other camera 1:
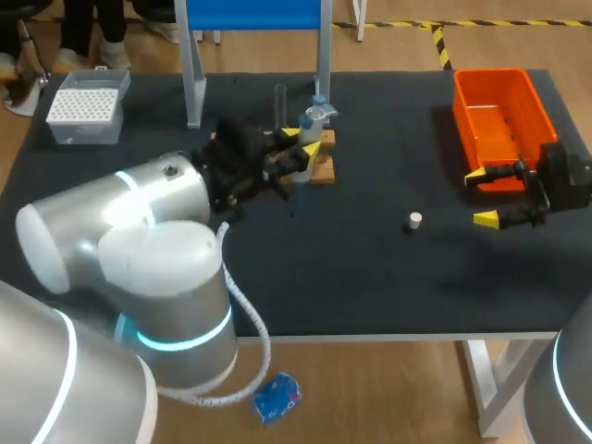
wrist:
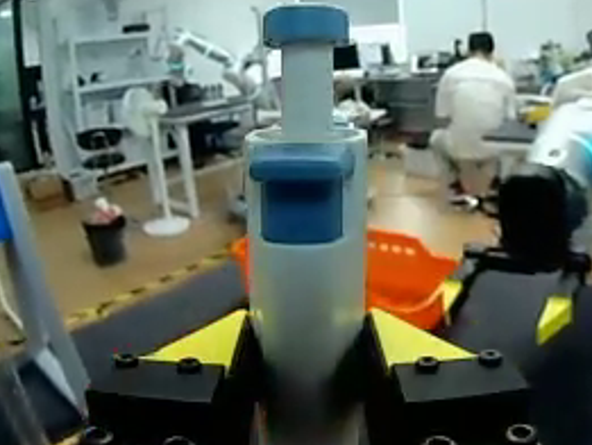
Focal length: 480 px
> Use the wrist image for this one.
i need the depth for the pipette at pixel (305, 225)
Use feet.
The depth is 0.3ft.
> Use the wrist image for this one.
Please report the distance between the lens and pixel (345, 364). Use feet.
The depth is 0.3ft.
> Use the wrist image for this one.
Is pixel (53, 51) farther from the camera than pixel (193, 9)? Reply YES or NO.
NO
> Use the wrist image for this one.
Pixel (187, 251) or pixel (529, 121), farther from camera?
My answer is pixel (187, 251).
